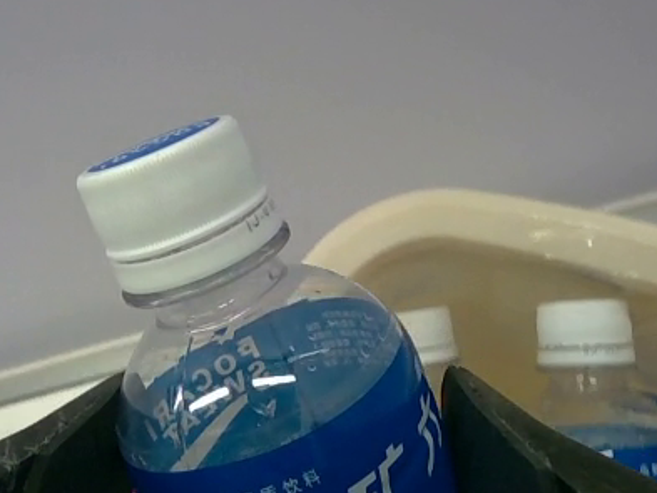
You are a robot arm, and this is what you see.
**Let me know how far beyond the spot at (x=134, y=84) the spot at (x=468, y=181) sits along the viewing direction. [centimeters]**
9.6 cm

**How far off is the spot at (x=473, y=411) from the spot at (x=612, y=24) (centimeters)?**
35.6 cm

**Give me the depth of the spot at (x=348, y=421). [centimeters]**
10.6 cm

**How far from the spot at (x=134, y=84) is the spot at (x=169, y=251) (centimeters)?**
31.5 cm

